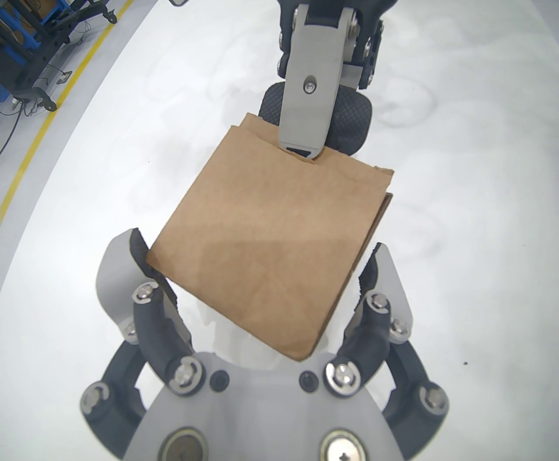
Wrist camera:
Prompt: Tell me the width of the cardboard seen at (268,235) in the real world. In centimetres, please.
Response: ~7.8 cm

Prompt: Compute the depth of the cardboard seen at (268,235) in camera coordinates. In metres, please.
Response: ~0.085 m

